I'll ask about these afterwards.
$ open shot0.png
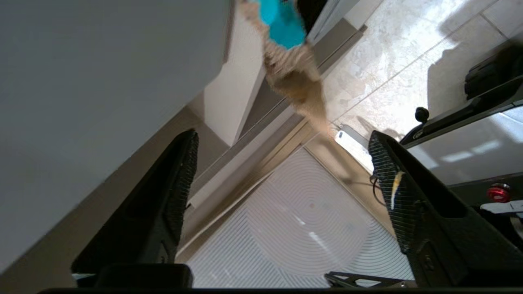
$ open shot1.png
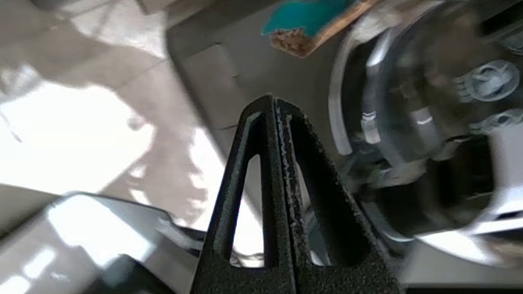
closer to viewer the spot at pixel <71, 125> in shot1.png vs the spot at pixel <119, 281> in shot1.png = spot at pixel <119, 281> in shot1.png
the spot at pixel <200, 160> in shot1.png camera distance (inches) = 41
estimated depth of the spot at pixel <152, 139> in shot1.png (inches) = 38
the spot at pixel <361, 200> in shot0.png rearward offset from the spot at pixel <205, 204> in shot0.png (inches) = 9
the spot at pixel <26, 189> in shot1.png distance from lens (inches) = 30
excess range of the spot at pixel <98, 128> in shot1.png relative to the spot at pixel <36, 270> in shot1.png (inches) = 14
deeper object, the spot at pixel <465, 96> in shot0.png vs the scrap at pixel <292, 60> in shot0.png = spot at pixel <465, 96> in shot0.png
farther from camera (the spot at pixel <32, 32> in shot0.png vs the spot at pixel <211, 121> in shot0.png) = spot at pixel <211, 121> in shot0.png
